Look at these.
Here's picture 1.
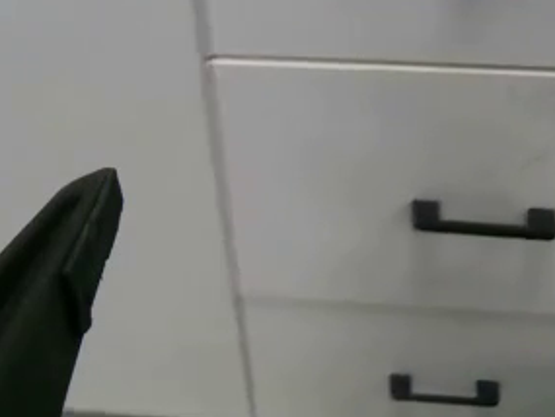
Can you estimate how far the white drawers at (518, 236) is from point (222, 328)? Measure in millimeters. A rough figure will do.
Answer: 249mm
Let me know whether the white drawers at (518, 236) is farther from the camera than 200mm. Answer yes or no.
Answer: yes
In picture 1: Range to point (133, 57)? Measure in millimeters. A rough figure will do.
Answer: 377mm
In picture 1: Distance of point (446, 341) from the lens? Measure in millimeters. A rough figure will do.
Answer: 503mm
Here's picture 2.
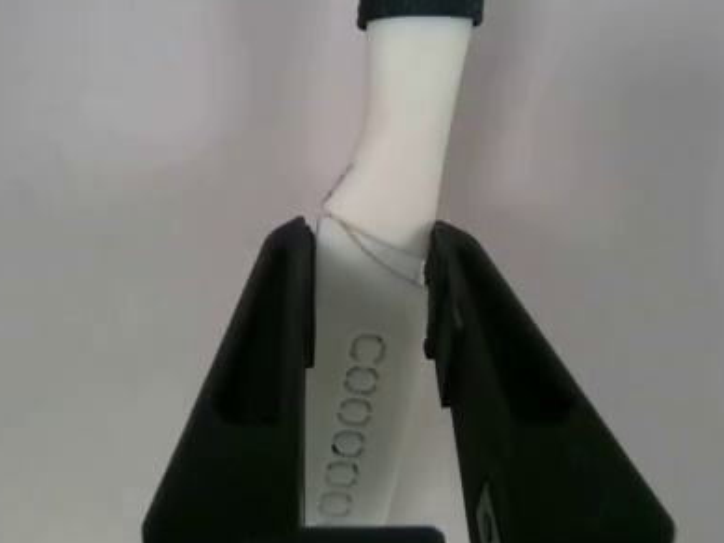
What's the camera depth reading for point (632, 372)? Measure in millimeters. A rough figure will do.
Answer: 167mm
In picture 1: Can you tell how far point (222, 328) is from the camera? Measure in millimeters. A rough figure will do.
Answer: 526mm
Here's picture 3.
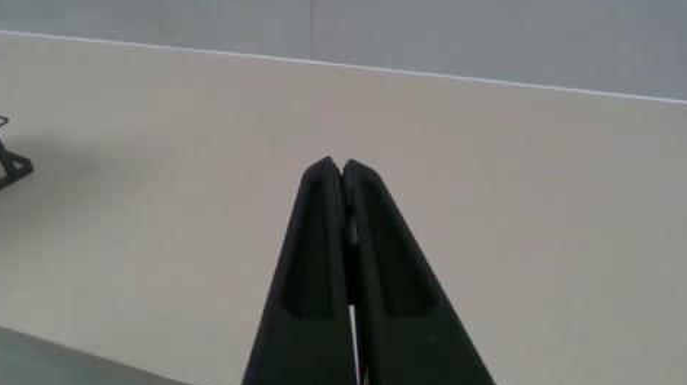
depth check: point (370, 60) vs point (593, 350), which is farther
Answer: point (370, 60)
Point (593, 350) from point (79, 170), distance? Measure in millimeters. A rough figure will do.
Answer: 495mm
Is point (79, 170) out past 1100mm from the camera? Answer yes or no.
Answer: no
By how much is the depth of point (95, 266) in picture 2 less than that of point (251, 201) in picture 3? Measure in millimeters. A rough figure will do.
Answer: 286mm
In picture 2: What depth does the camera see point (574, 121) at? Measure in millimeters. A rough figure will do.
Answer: 159mm
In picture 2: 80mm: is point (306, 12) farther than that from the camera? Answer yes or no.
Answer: yes
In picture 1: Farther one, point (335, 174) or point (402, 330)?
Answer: point (402, 330)
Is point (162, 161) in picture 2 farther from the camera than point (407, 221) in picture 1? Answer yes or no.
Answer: no
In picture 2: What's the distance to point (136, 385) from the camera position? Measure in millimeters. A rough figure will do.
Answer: 167mm
